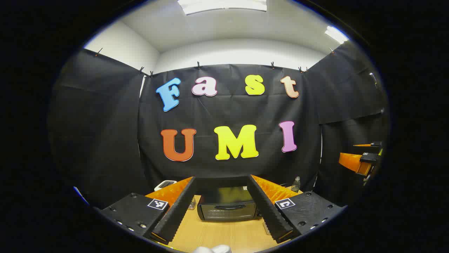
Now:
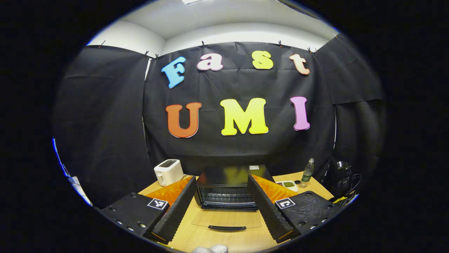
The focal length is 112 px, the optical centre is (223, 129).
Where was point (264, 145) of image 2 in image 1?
[255, 167]
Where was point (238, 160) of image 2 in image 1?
[232, 180]
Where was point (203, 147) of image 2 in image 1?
[199, 170]
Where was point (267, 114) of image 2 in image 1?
[257, 139]
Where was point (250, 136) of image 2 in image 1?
[242, 159]
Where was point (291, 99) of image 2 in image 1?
[280, 124]
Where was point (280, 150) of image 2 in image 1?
[270, 170]
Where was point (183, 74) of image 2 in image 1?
[178, 98]
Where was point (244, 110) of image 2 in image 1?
[236, 137]
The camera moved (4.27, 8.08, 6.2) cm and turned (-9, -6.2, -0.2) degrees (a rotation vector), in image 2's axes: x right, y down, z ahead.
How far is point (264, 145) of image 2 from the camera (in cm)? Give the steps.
Match in image 1: (255, 167)
Lens distortion: too large to triangulate
Depth by eye ~ 72.5 cm
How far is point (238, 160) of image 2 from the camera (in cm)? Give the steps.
Match in image 1: (232, 180)
Lens distortion: too large to triangulate
Depth by eye ~ 73.6 cm
